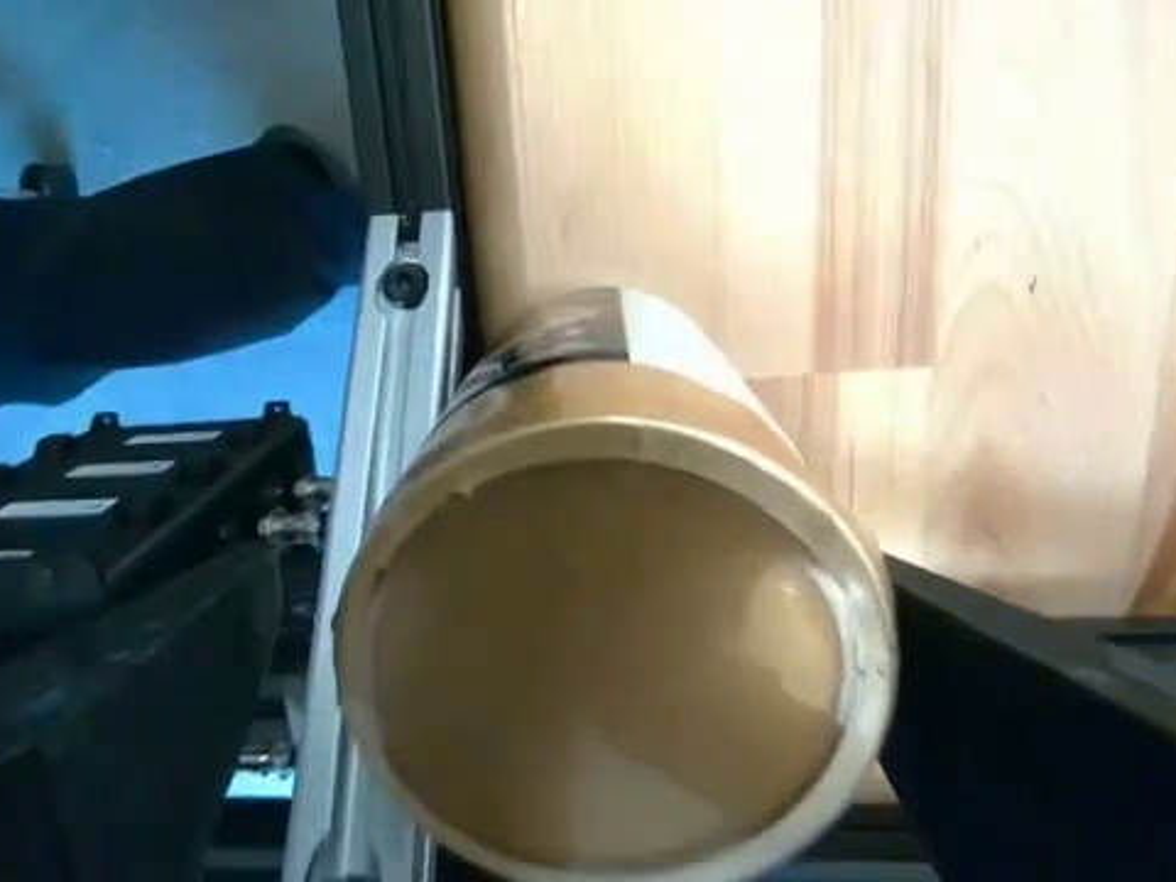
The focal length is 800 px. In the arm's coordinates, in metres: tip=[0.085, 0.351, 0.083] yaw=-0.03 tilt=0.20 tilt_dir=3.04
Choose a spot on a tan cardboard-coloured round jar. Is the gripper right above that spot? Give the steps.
Tan cardboard-coloured round jar: pixel (611, 640)
Spot straight below the gripper: (565, 580)
Offset right in the image ≈ 0.008 m
Offset up in the image ≈ 0.009 m, after correcting for the viewing angle (in raw pixels, the point is below the landing spot)
Image right, in the arm's axes = (cos(yaw), sin(yaw)) = (cos(-0.03), sin(-0.03)) = (1.000, -0.030)
Image up, in the arm's axes = (-sin(yaw), cos(yaw)) = (0.030, 1.000)
Move = offset right · image right + offset up · image up = 0.008 · (1.000, -0.030) + 0.009 · (0.030, 1.000) = (0.008, 0.009) m
Goal = tip + move = (0.085, 0.351) + (0.008, 0.009) = (0.093, 0.360) m
Distance to move = √(0.008² + 0.009²) = 0.012 m
Lined up (within 0.02 m)? 0.012 < 0.02, so yes
